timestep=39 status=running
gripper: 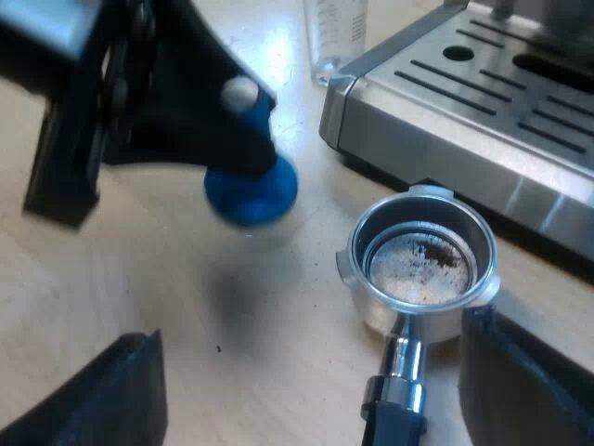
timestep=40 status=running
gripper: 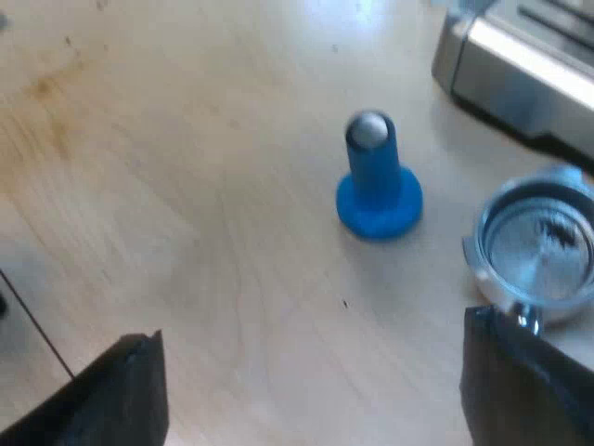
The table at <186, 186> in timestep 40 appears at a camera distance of 378 mm.
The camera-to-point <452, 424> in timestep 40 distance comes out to 281 mm.
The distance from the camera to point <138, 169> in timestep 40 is 392 mm.
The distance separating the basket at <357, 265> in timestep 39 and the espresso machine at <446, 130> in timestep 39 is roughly 109 mm.
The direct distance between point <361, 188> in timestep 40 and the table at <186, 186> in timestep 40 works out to 129 mm.
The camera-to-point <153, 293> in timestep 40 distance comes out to 344 mm.
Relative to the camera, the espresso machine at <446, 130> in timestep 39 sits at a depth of 299 mm.
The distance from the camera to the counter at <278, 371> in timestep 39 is 271 mm.
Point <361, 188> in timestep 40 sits 311 mm from the camera.
